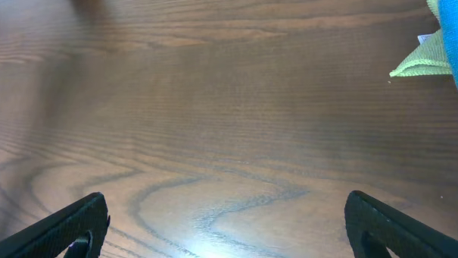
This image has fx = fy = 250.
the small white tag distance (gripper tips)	26.8 cm
